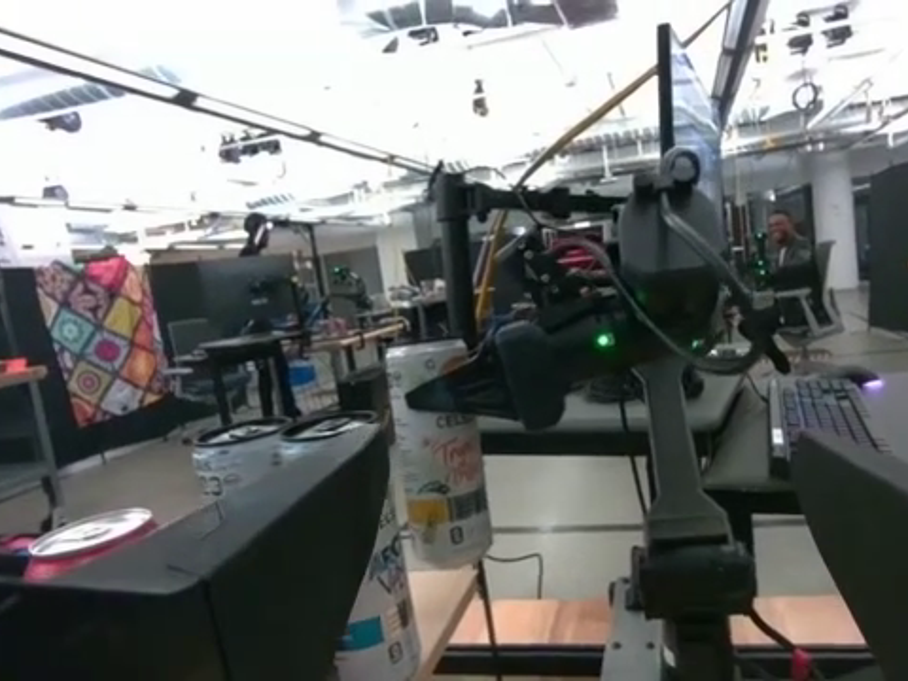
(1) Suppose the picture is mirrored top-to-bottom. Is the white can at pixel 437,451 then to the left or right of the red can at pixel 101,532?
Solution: right
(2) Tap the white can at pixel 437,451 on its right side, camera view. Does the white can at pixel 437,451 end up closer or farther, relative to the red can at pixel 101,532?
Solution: closer
